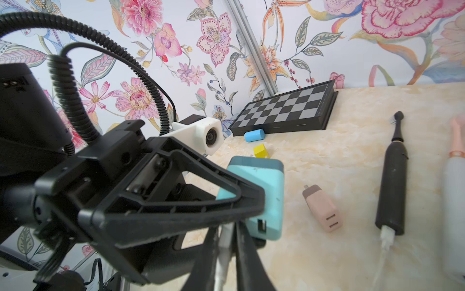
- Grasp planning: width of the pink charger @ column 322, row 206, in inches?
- 1.2 inches wide.
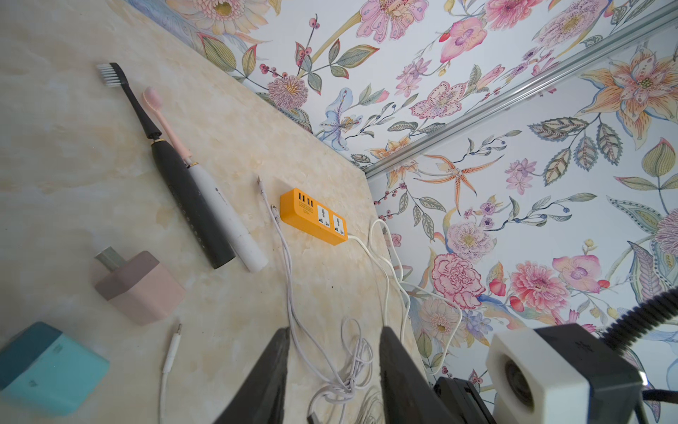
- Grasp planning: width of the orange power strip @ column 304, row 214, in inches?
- 2.3 inches wide.
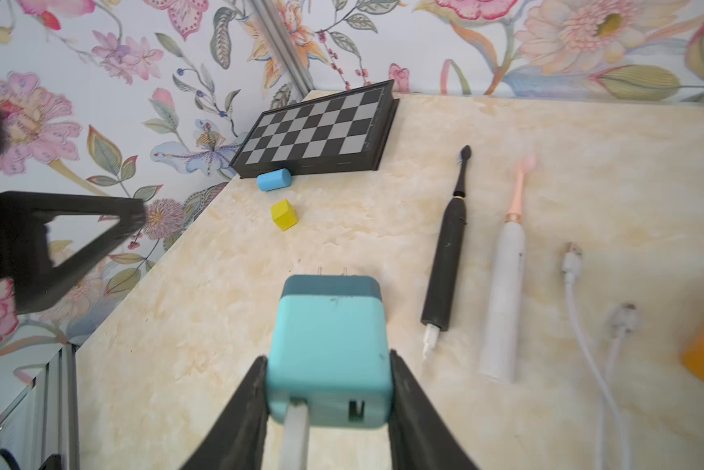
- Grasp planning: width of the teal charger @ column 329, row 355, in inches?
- 1.5 inches wide.
